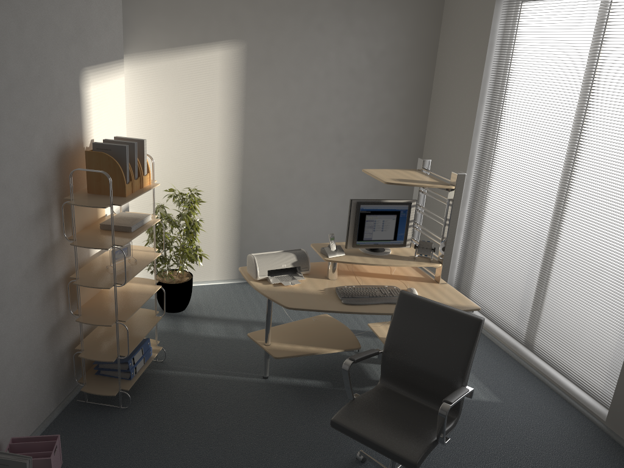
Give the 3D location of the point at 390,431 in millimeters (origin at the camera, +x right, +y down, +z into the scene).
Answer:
(390, 976, 2667)

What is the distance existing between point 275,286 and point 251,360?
0.78 metres

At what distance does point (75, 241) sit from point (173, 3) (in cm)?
238

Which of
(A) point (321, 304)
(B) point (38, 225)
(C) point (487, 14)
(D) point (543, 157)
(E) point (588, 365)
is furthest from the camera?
(C) point (487, 14)

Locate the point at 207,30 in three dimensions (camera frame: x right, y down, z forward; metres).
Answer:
(-0.90, -1.75, 4.66)

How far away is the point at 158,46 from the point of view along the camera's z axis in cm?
457

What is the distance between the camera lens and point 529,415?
3771 millimetres

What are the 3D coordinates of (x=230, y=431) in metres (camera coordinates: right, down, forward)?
(-0.51, 1.24, 3.39)

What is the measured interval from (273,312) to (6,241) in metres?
2.58

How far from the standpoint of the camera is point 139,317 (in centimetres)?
390

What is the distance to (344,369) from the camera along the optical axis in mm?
2806

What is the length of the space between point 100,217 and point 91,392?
1126mm

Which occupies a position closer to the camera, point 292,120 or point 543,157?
point 543,157

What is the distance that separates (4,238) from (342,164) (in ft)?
11.1

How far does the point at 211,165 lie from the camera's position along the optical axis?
505 centimetres

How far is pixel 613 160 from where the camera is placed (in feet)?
11.9

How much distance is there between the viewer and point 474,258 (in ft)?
16.8

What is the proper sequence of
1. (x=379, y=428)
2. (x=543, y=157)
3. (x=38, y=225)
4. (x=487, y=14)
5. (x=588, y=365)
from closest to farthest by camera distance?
(x=379, y=428) → (x=38, y=225) → (x=588, y=365) → (x=543, y=157) → (x=487, y=14)

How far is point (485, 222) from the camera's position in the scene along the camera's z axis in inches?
194

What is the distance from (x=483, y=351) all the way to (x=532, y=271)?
79 cm

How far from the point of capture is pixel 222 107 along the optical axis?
491 cm

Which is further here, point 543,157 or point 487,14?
point 487,14

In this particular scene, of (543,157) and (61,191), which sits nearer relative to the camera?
(61,191)
